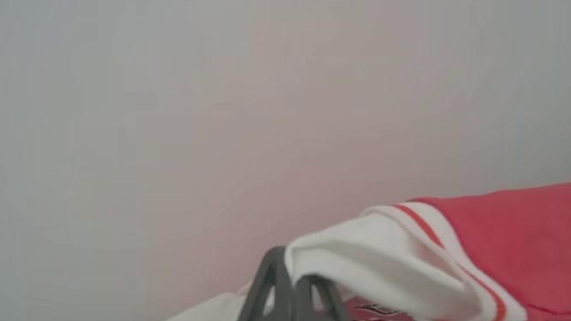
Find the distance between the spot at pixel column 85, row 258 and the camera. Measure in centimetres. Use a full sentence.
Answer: Along the camera's viewing axis, the spot at pixel column 85, row 258 is 38 cm out.
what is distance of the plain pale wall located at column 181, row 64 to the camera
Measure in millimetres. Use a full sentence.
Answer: The distance from the camera to the plain pale wall located at column 181, row 64 is 331 mm.
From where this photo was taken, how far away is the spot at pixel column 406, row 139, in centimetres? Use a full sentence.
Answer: The z-distance from the camera to the spot at pixel column 406, row 139 is 43 cm.
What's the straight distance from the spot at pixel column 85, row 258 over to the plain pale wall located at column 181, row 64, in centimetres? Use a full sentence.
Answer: Taking depth into account, the spot at pixel column 85, row 258 and the plain pale wall located at column 181, row 64 are 20 cm apart.
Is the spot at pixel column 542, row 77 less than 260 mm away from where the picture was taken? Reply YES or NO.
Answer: NO
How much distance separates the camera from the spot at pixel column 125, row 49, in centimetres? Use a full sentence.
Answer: The depth of the spot at pixel column 125, row 49 is 31 cm.
